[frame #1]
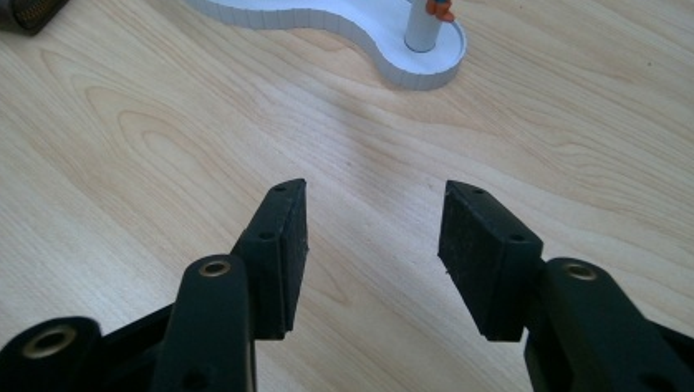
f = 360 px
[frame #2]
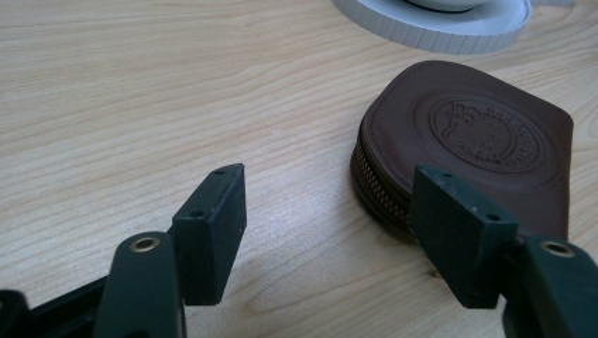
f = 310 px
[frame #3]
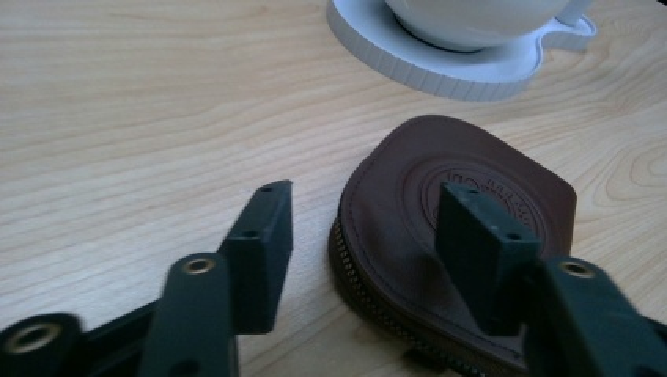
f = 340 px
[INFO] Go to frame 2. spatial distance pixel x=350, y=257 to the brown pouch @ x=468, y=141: 71 mm
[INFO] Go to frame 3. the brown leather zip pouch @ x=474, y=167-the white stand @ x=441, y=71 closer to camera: the brown leather zip pouch
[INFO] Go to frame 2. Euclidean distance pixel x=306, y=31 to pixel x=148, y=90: 118 mm
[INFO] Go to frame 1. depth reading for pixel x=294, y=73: 230 mm
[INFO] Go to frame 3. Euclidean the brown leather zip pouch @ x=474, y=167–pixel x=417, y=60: 101 mm
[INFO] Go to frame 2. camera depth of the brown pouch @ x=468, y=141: 131 mm
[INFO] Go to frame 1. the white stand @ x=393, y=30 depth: 229 mm
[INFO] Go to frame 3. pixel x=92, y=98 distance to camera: 163 mm
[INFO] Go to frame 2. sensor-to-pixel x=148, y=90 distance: 171 mm
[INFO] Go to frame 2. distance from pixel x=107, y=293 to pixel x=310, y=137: 123 mm
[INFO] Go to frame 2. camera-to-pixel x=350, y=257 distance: 126 mm
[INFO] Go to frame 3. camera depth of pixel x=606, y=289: 60 mm
